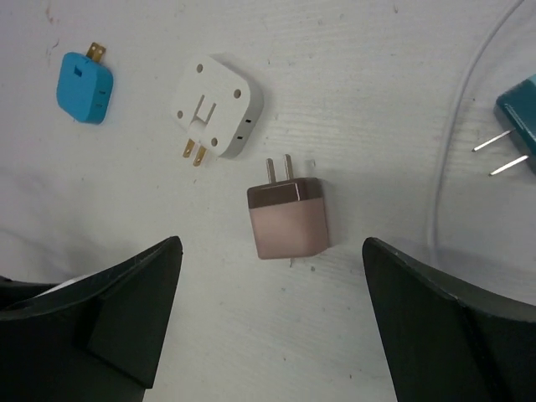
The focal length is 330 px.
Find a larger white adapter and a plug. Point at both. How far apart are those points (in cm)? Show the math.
Larger white adapter: pixel (216, 105), depth ≈ 22.1 cm
Plug: pixel (86, 81), depth ≈ 30.0 cm
Offset across the image ≈ 14.2 cm
Depth offset = 30.0 − 22.1 = 7.9 cm
Distance = √(offset across the image² + depth offset²) = √(14.2² + 7.9²) = 16.2 cm
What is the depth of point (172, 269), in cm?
13.9
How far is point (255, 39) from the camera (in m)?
0.221
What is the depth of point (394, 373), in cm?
11.1
